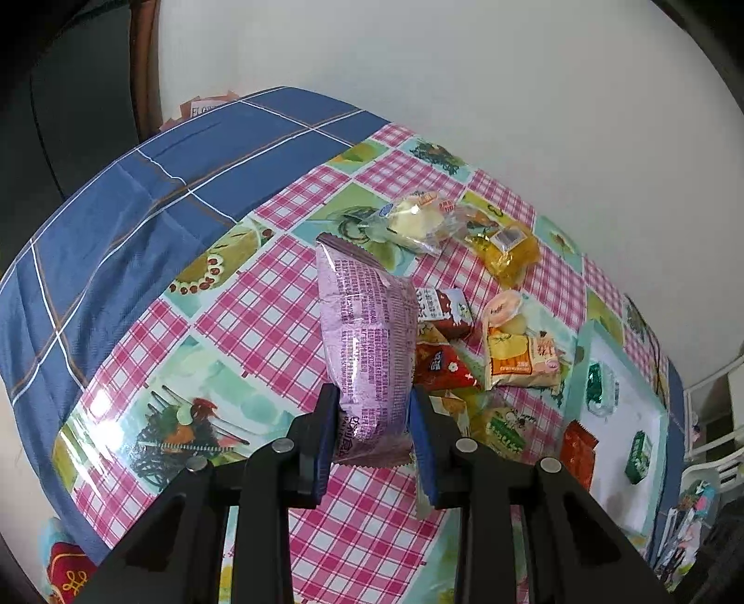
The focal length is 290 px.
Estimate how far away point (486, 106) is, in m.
0.346
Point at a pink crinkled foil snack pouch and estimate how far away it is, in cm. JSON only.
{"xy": [368, 307], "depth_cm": 10.4}
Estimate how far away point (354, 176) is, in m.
0.323
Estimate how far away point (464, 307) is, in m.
0.238
